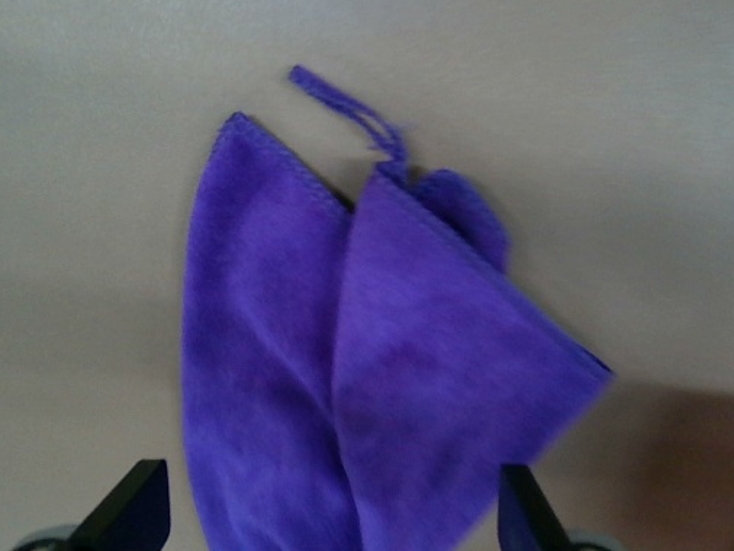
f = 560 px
The point at [345, 303] appears at a camera distance of 0.198 m.
Given the point at [18, 326] and the point at [270, 97], the farther one from the lens is the point at [18, 326].
The photo places the point at [22, 80] at a depth of 0.203 m.
The distance of the point at [22, 80] from the point at [591, 456] is about 0.266 m.
When the point at [591, 456] and the point at [697, 189] are compared by distance to the camera, the closer is the point at [697, 189].
